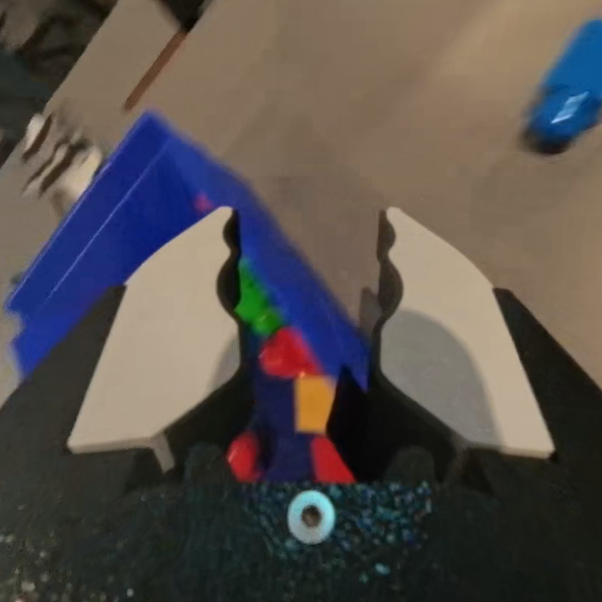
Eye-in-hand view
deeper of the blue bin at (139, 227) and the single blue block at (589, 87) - The blue bin.
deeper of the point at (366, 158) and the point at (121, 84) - The point at (121, 84).
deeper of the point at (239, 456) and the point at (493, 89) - The point at (239, 456).
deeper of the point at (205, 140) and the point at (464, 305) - The point at (205, 140).
